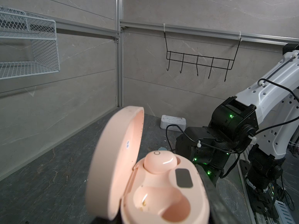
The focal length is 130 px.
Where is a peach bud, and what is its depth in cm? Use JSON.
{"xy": [159, 162], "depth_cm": 7.9}
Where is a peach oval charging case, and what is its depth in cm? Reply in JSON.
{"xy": [155, 192], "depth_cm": 6.6}
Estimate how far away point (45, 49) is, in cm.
38.1
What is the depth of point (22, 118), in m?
0.422
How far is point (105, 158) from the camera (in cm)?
5.7
